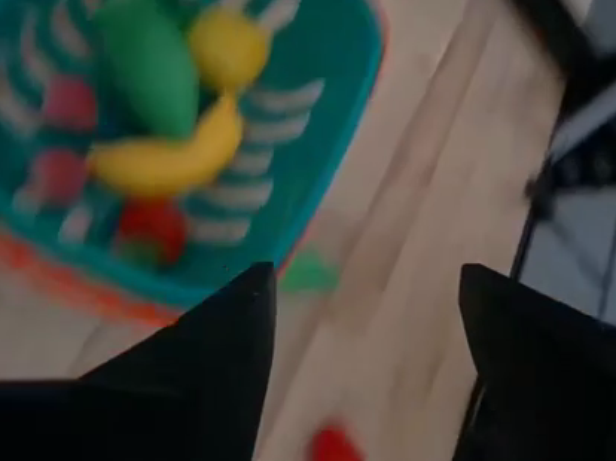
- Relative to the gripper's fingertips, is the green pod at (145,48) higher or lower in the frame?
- The green pod at (145,48) is higher in the frame.
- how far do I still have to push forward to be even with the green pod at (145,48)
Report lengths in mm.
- Around 169 millimetres forward.
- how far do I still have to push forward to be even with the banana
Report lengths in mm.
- Around 152 millimetres forward.
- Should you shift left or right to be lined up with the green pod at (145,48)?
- Left, I think.
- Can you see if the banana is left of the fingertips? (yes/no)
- yes
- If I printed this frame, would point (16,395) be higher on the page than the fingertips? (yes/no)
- No.
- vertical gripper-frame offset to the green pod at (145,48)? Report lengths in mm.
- Looks like 48 millimetres up.
